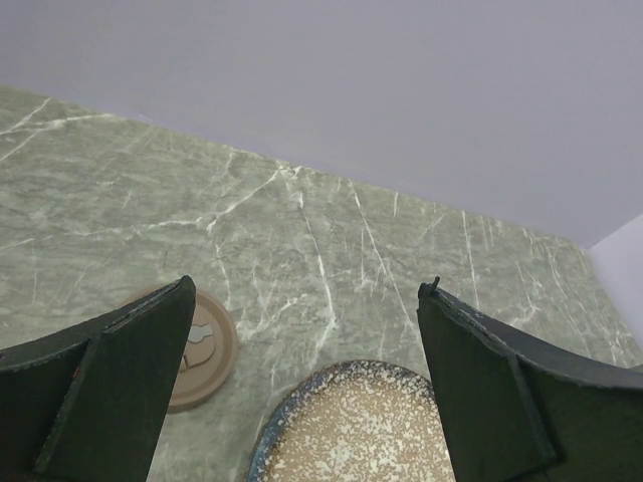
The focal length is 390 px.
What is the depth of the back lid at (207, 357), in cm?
35.0
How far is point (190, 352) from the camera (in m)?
0.350
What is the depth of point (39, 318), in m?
0.330
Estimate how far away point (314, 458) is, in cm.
34.9
